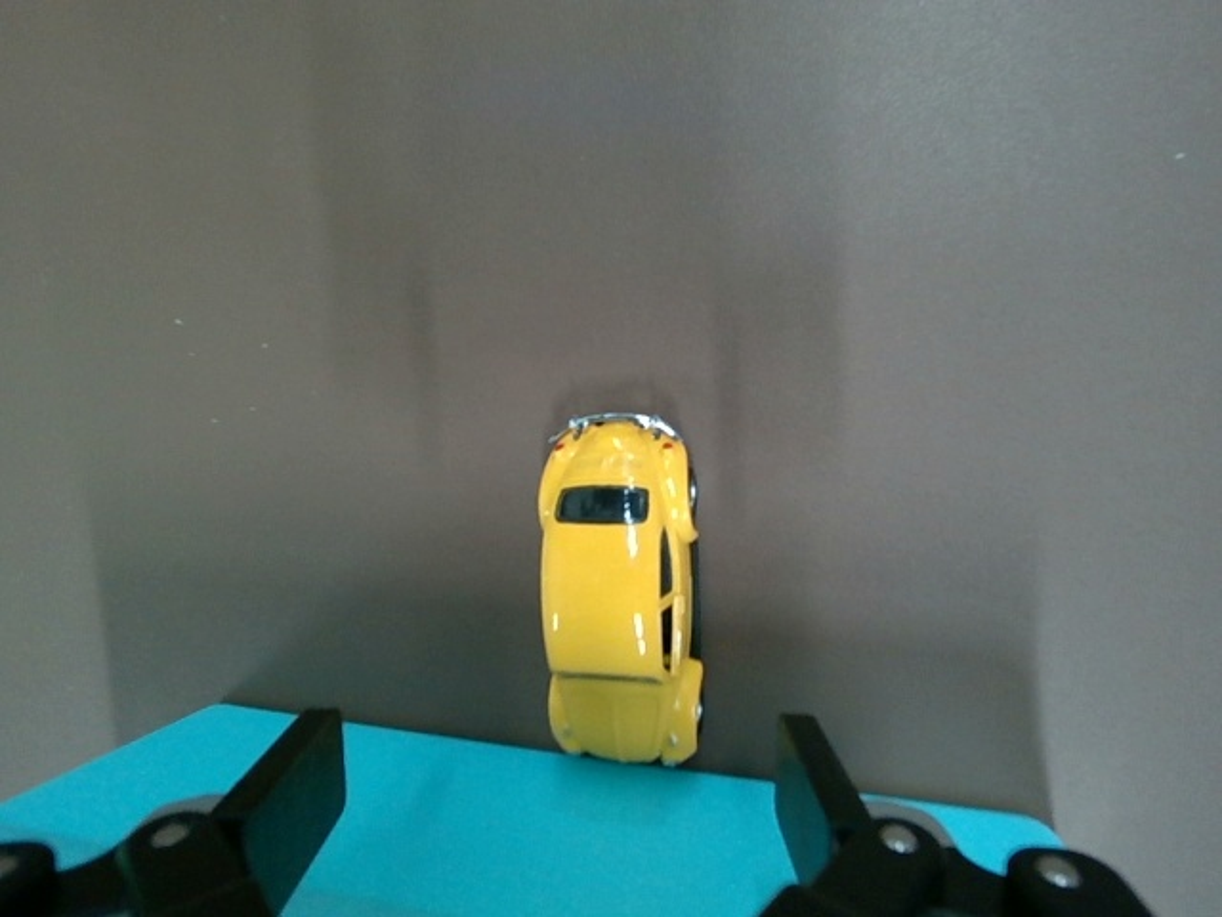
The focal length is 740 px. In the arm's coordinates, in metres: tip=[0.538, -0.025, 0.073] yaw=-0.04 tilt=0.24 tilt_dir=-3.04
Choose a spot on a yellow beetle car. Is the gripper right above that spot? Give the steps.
Yellow beetle car: pixel (617, 488)
Where the gripper would land: (613, 650)
Error right in the picture ≈ 0.000 m
Error up in the picture ≈ 0.045 m
Picture right, in the arm's axes = (cos(yaw), sin(yaw)) = (cos(-0.04), sin(-0.04)) = (0.999, -0.040)
Picture up, in the arm's axes = (-sin(yaw), cos(yaw)) = (0.040, 0.999)
Move = error right × picture right + error up × picture up = 0.000 × (0.999, -0.040) + 0.045 × (0.040, 0.999) = (0.002, 0.045) m
Goal = tip + move = (0.538, -0.025) + (0.002, 0.045) = (0.540, 0.020) m
Length of the move = √(0.002² + 0.045²) = 0.045 m
Lined up (within 0.02 m)? 0.045 ≥ 0.02, so no
